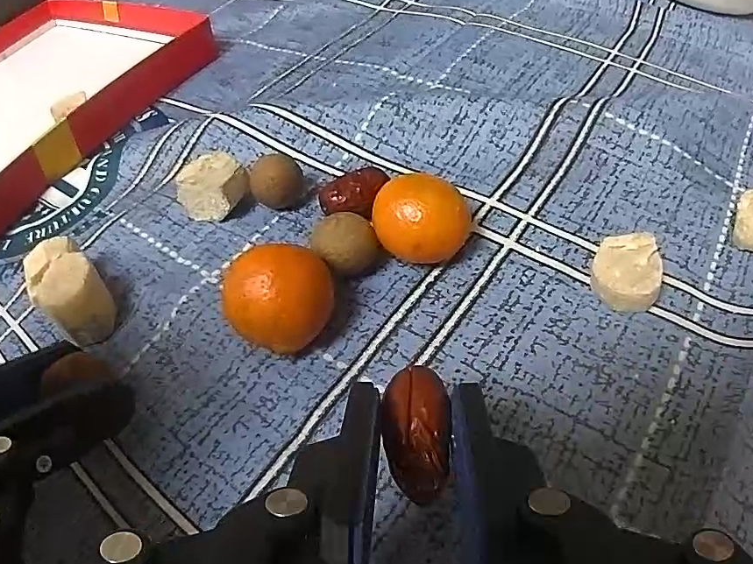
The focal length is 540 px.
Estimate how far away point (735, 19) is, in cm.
30.1
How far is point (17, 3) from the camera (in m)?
0.857
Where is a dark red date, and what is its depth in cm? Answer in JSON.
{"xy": [416, 442], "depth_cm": 11.3}
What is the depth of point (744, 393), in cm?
14.1
